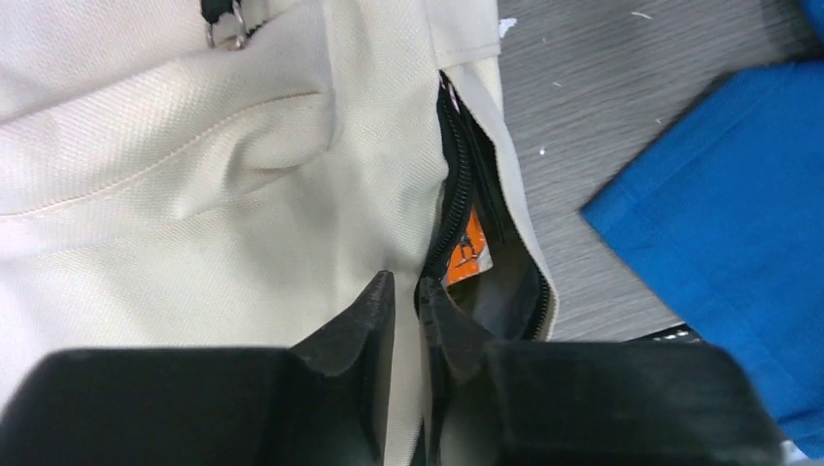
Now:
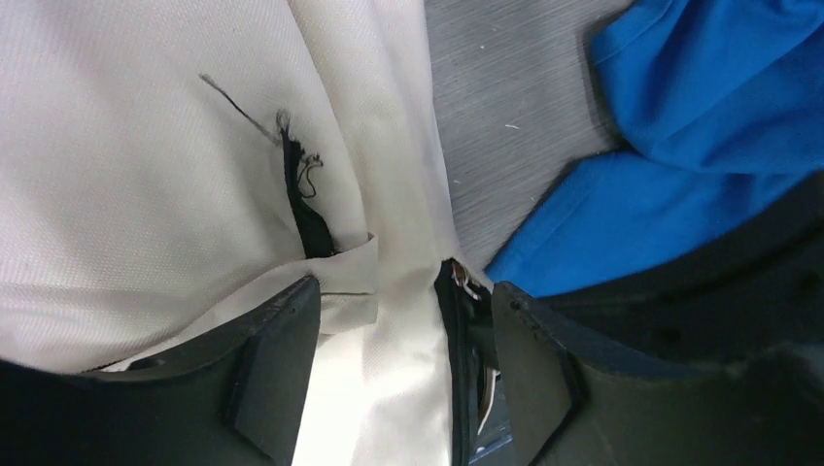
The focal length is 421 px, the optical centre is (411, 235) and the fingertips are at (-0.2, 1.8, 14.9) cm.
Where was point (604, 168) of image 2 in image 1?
[777, 80]
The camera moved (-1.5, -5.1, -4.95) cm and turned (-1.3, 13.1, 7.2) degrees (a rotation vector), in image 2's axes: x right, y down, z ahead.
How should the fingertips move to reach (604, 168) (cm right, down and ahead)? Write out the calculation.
In image 1: (777, 80)
Lens distortion: small
With the camera's turn undone = (777, 80) rotated by (1.3, -13.1, -7.2) degrees = (618, 59)
Shift in y = 59 - 168 = -109 px
Pixels from centre = 59 - 235 = -176 px
Depth = (focal length * move down - pixels from centre * move ahead) / shift = (421 * (-5.1) - (-176) * (-4.95)) / (-109) = (-2147.1 - 871.2) / (-109) = -3018.3 / (-109) = 27.7 cm
Right of the camera = (x - centre x) * depth / focal length = (604 - 411) * 27.7 / 421 = 12.7 cm
Down from the camera = (y - centre y) * depth / focal length = (168 - 235) * 27.7 / 421 = -4.4 cm
Offset = (right, down, depth) - fingertips = (12.7, -4.4, 27.7) - (-0.2, 1.8, 14.9) = (12.9, -6.2, 12.8) cm
If I closed now, would that point be between the fingertips? no
